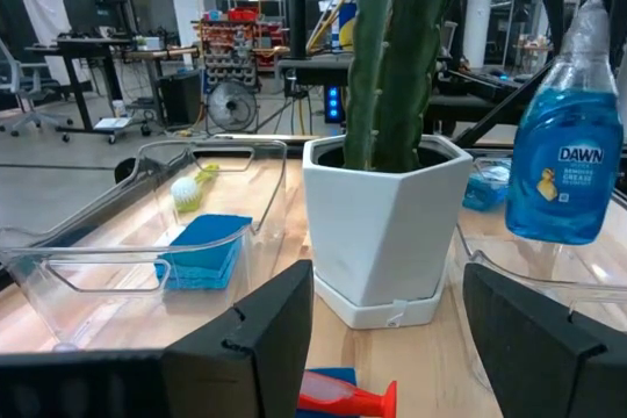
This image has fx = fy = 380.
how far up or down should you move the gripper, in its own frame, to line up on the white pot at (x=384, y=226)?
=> down by 0.050 m
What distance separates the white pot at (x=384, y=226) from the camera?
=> 0.277 m
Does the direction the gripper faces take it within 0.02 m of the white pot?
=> no
